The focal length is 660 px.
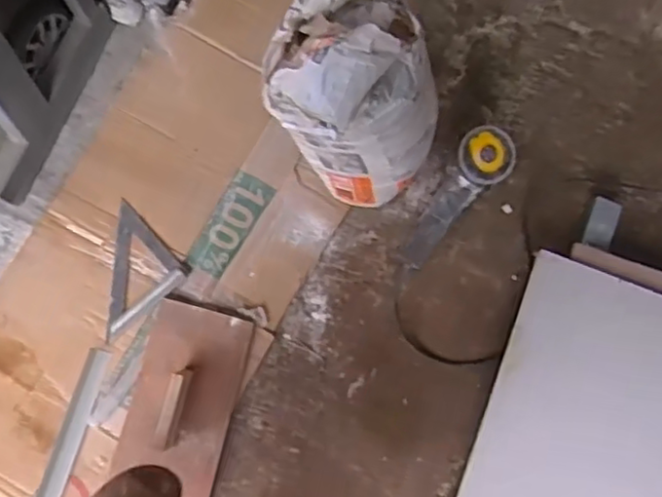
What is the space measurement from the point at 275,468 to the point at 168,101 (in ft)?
2.354

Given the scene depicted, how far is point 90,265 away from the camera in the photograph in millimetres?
1244

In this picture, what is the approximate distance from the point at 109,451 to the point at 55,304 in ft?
0.950

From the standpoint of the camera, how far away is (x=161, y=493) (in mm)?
1019

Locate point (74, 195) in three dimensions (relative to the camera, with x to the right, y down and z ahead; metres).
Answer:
(-0.491, -0.101, 1.263)

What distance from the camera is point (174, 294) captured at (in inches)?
48.49

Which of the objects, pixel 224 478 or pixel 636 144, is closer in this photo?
pixel 224 478

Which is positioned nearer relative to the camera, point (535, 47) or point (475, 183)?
point (475, 183)

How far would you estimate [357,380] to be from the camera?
1.240 m

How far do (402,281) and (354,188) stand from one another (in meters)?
0.196

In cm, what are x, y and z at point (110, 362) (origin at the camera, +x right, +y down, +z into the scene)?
(-40.0, 20.6, 119.8)

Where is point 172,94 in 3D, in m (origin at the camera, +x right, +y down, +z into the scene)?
(-0.306, -0.299, 1.279)

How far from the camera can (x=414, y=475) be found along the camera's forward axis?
1211mm

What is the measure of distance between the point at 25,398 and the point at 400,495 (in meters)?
0.700

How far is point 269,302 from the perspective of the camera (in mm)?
1251

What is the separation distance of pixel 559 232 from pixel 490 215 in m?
0.143

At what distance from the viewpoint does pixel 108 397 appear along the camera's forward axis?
1189 mm

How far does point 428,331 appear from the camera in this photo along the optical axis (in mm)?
1269

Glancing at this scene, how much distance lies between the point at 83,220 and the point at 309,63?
64.0cm

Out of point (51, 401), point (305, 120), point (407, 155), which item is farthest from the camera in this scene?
point (51, 401)

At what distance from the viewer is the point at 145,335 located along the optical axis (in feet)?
3.971

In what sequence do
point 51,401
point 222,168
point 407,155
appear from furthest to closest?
point 222,168
point 51,401
point 407,155
